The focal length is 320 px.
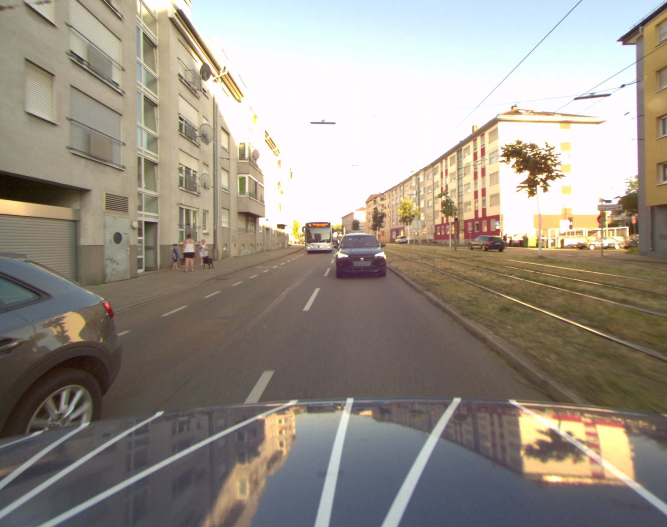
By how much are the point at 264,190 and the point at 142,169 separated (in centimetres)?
1597

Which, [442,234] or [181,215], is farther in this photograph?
[442,234]

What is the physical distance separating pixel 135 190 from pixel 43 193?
2.66 m

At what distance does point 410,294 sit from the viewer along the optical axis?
8841 mm

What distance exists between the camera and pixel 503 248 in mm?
26462

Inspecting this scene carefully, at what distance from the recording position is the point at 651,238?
18.9 metres

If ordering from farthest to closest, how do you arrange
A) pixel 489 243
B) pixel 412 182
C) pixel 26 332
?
pixel 412 182, pixel 489 243, pixel 26 332

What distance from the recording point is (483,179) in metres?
41.6

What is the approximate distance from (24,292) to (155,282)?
10.8m

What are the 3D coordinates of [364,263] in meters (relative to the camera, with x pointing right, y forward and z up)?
(1.22, 12.07, 0.02)

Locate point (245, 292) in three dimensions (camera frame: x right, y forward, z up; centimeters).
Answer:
(-268, 1012, -87)

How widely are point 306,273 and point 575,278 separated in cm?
1003

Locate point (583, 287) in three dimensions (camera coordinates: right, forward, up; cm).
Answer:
(669, 816, -64)

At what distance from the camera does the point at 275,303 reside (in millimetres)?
8268

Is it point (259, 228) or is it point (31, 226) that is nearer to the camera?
point (31, 226)

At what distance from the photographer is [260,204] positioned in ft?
90.6

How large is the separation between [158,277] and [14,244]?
506 centimetres

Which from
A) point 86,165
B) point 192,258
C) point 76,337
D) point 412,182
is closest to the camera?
point 76,337

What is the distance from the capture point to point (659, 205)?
1768 centimetres

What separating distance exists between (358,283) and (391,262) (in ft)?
21.8

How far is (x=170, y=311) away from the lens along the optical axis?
7.83 meters

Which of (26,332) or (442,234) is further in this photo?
(442,234)

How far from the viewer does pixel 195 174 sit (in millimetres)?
17529
